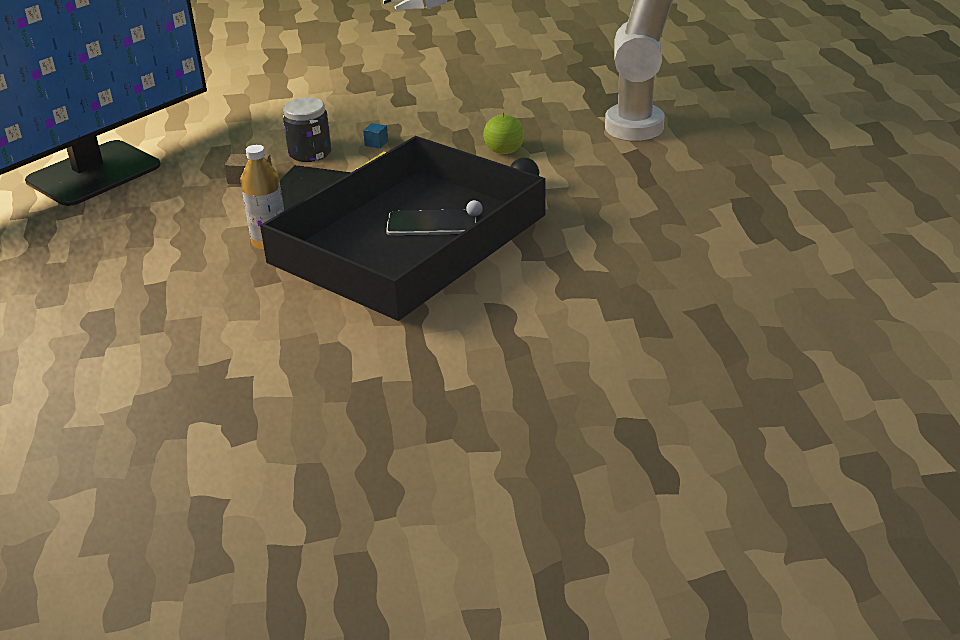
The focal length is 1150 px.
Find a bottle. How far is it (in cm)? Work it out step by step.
Position in the image: (260, 192)
Edge pixels: (244, 199), (281, 193)
Size in pixels = sqrt((281 - 244)^2 + (199 - 193)^2) = 37 px
Real size ≈ 6.2 cm
Distance = focal length * real size / size in pixels = 1150 * 6.2 / 37 = 192.7 cm
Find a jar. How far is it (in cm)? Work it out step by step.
Position in the image: (306, 129)
Edge pixels: (302, 98), (310, 161)
Size in pixels = sqrt((310 - 302)^2 + (161 - 98)^2) = 64 px
Real size ≈ 12.1 cm
Distance = focal length * real size / size in pixels = 1150 * 12.1 / 64 = 217.4 cm
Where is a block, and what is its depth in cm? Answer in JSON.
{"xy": [375, 135], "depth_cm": 227.9}
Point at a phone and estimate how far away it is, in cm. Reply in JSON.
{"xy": [429, 222], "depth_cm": 202.6}
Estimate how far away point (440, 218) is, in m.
2.04
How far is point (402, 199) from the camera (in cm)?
211.4
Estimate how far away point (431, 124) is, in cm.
237.4
